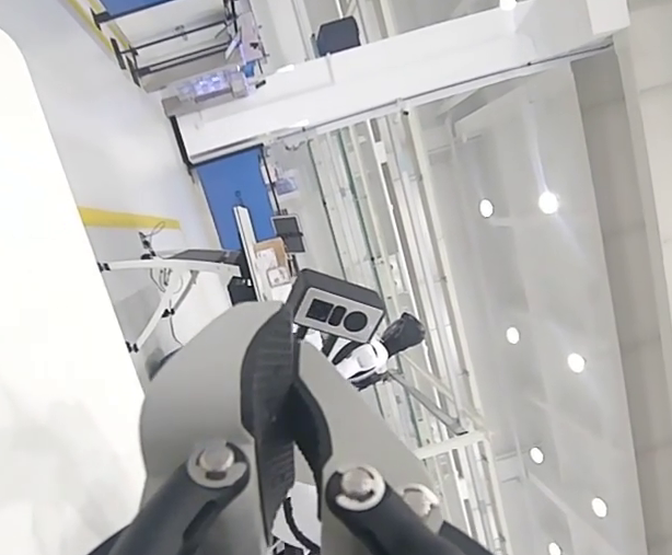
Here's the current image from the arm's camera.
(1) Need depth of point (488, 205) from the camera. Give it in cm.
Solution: 586.9
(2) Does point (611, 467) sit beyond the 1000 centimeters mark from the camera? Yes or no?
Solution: no
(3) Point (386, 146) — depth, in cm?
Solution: 629.0
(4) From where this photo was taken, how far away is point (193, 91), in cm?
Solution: 544.9
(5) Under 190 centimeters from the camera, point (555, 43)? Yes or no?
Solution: no
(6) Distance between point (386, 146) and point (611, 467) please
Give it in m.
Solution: 4.110
